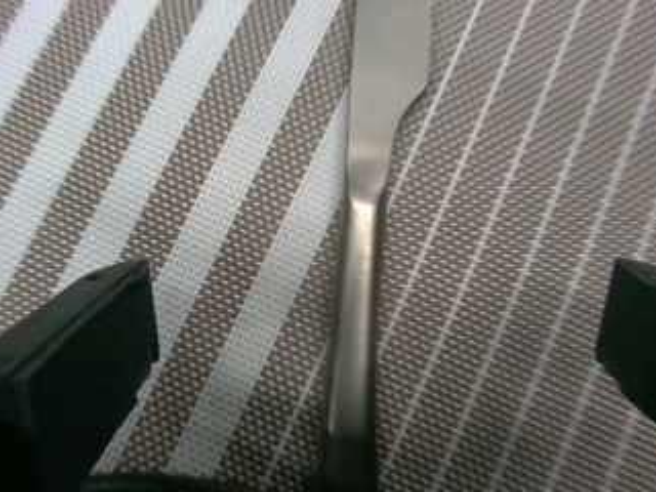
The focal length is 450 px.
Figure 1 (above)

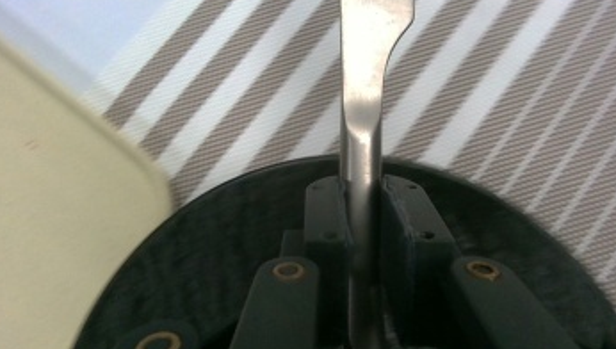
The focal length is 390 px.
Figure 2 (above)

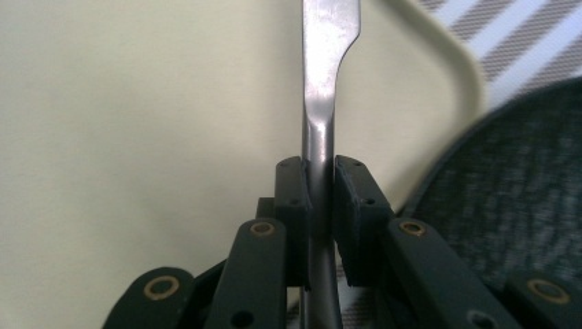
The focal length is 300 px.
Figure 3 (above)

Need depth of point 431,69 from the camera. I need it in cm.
14.7 cm
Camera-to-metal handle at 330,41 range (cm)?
9.5 cm
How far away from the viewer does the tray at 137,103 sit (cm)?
16.1 cm
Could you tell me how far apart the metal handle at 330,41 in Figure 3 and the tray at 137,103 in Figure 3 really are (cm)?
11.6 cm
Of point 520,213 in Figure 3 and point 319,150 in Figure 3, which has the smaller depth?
Point 319,150 in Figure 3
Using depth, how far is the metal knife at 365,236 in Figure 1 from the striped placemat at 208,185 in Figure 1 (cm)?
4.3 cm
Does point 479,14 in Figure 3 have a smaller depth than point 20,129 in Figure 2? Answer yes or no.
Yes
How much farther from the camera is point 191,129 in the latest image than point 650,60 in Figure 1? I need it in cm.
3.9 cm
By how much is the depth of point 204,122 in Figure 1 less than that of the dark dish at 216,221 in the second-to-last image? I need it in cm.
2.9 cm
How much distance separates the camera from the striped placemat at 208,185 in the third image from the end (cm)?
11.5 cm
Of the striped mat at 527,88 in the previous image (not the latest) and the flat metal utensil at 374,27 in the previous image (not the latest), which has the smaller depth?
The flat metal utensil
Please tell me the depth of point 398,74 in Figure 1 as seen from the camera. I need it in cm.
11.8 cm
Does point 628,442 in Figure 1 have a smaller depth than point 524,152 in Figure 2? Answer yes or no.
Yes
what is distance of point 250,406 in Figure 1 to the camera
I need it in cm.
10.9 cm
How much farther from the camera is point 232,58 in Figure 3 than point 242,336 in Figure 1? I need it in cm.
4.8 cm
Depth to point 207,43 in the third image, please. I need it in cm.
16.1 cm
